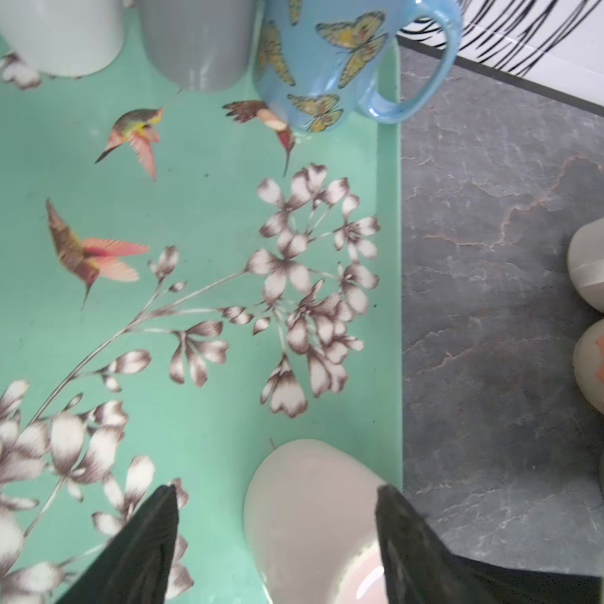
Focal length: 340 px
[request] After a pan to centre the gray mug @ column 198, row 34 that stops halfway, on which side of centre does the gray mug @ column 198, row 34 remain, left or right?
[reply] left
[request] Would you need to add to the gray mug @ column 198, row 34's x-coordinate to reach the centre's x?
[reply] yes
